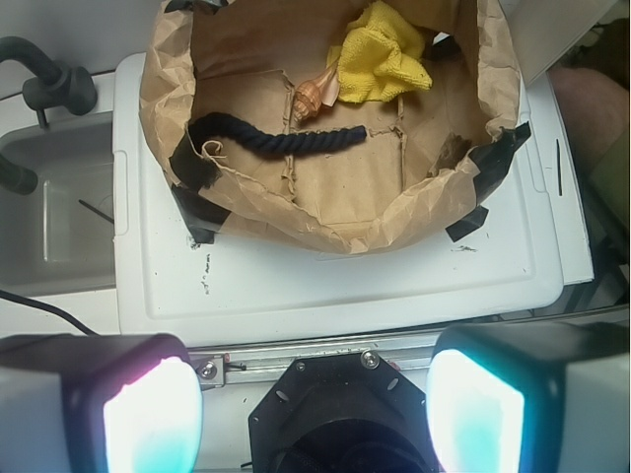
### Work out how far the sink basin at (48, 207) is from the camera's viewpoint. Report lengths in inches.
Roughly 15.0 in.

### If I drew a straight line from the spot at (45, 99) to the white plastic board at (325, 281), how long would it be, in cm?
They're about 35.1 cm apart.

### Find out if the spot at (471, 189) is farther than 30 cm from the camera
no

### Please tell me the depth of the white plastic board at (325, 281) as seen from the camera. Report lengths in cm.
Maybe 28.8 cm.

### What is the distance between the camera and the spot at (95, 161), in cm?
37.2 cm, roughly.

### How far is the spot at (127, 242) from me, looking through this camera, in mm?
It's 306 mm away.

